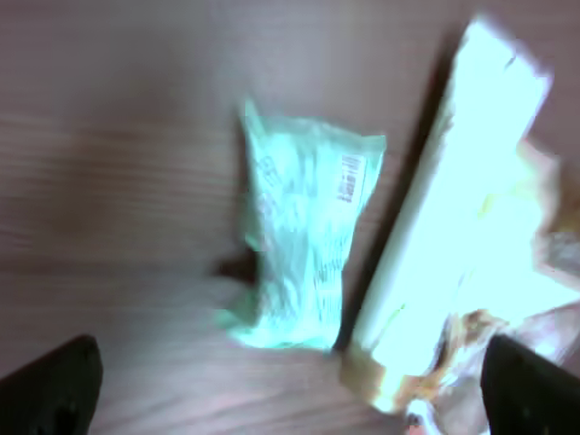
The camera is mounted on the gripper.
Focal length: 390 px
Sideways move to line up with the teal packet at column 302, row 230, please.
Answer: 0.010 meters to the right
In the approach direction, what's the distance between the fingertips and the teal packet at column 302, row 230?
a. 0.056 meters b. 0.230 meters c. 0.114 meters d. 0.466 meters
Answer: c. 0.114 meters
